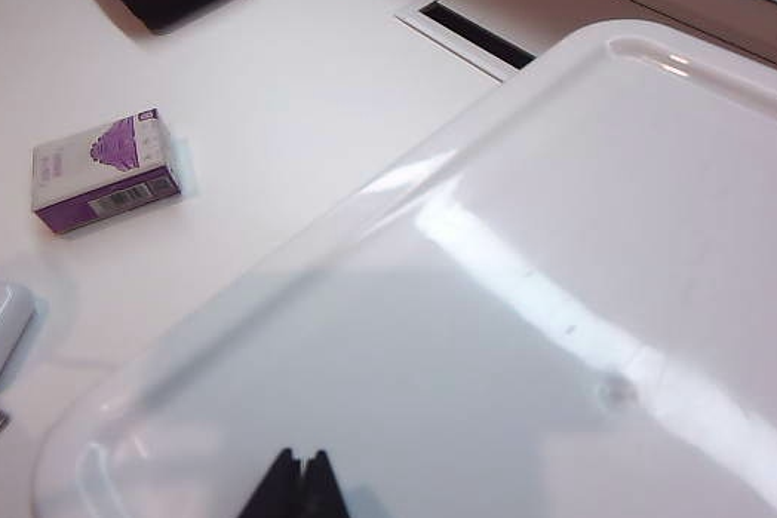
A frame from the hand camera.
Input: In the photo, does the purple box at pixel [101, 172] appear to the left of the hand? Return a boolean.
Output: True
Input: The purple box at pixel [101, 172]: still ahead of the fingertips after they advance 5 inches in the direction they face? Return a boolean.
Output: True
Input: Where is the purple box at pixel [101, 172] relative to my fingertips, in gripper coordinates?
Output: 5.7 inches to the left, then 3.7 inches down, then 10.4 inches forward
